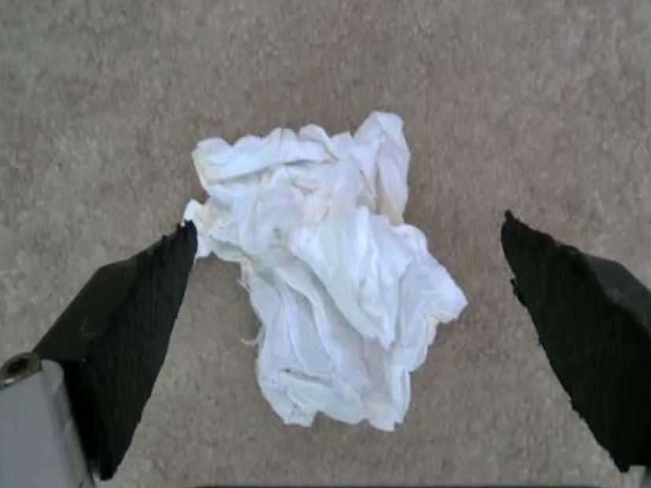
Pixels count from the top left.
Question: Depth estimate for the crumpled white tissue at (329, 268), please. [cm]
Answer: The depth is 15.1 cm.

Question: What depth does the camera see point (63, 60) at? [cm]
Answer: I'd say 15.9 cm.

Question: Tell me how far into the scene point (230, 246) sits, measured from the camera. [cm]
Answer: Approximately 15.5 cm.

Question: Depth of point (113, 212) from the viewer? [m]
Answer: Maybe 0.162 m.

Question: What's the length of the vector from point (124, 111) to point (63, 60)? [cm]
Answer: Straight line: 3.0 cm.

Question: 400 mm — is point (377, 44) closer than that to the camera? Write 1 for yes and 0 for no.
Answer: 1

